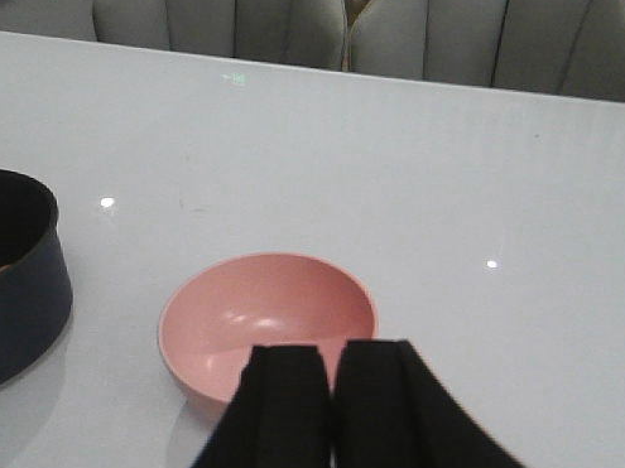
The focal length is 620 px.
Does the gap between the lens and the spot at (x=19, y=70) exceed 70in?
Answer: No
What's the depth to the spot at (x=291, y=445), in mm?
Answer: 83mm
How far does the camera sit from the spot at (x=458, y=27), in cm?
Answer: 107.4cm
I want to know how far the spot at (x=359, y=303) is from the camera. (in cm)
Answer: 40.6cm
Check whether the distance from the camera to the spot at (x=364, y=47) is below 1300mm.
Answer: Yes
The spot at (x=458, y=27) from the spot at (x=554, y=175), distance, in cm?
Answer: 52.1cm
